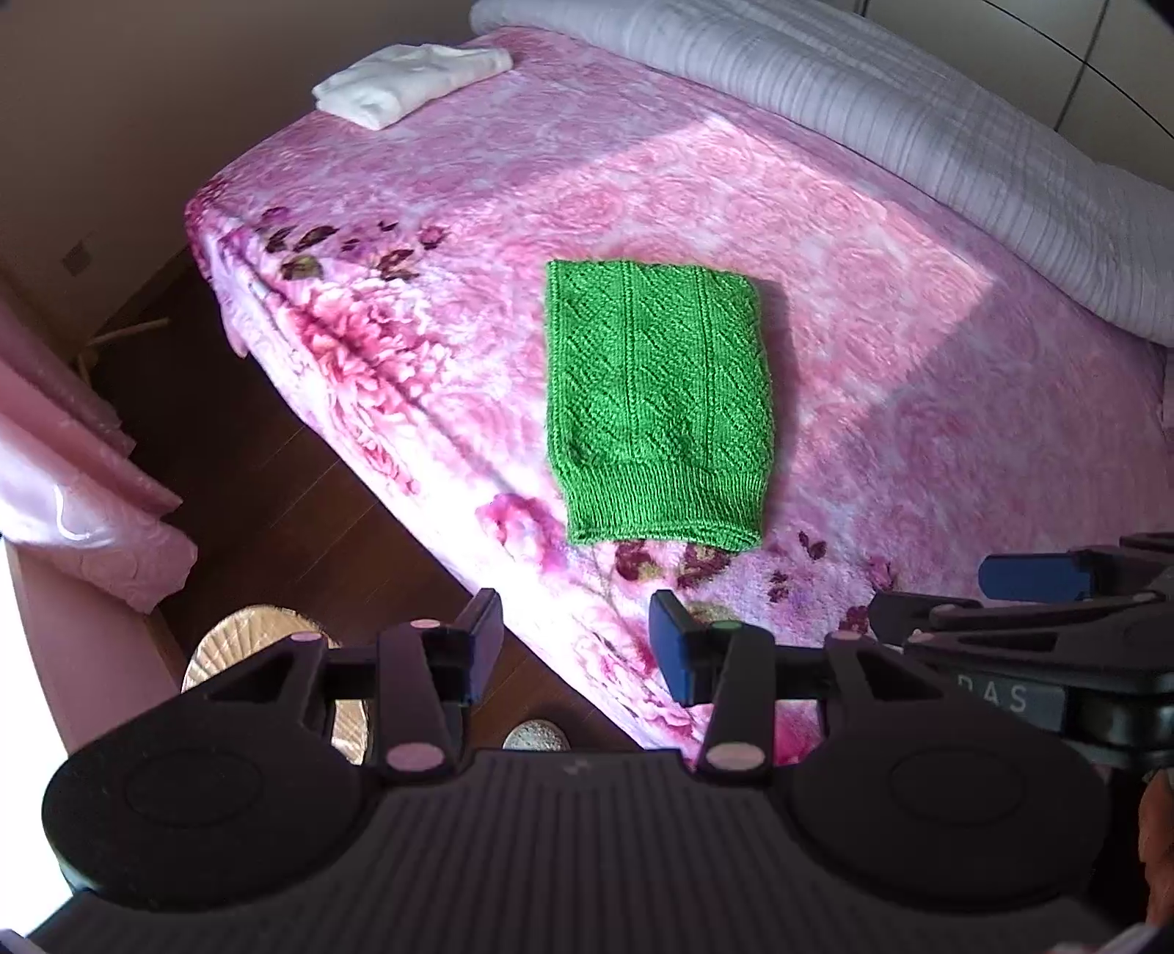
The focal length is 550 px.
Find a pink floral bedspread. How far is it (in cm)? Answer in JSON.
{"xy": [918, 412], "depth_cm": 49.2}
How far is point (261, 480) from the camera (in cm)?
102.5
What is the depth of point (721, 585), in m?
0.42
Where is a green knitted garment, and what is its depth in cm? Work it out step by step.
Location: (657, 401)
Edges: (547, 407), (773, 407)
Size in the image = 773 - 547 = 226 px
Actual size: about 19.6 cm
Distance = focal length * actual size / size in the image = 550 * 19.6 / 226 = 47.7 cm
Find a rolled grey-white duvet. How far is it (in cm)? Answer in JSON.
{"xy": [918, 118], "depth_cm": 58.8}
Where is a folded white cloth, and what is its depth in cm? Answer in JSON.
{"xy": [412, 81], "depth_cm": 68.2}
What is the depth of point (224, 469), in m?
1.03
